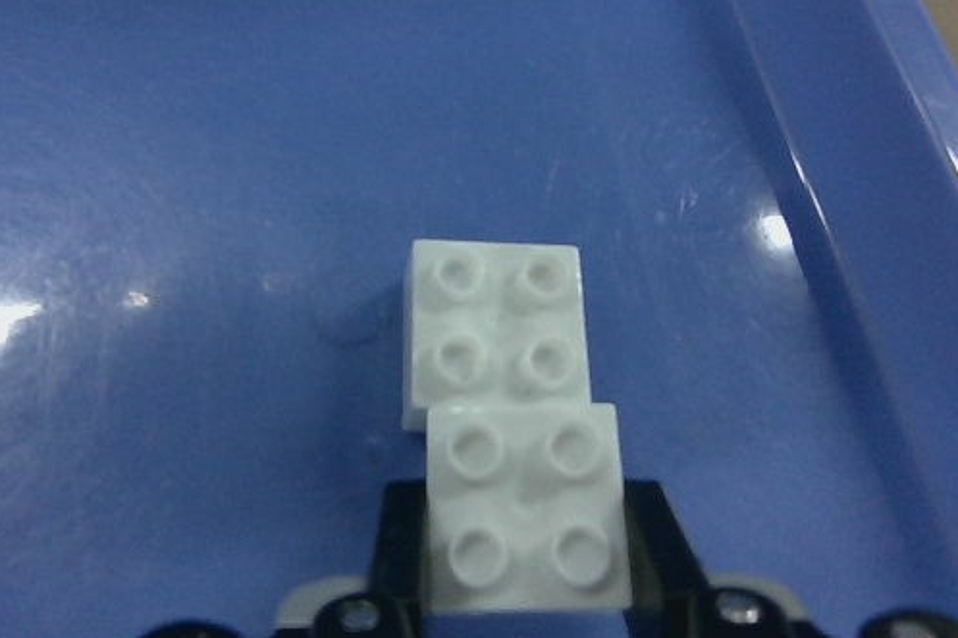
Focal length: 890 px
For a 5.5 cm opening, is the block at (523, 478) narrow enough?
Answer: yes
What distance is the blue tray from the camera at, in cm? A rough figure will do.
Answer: 20 cm
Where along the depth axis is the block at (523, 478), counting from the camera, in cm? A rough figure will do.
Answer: 14 cm
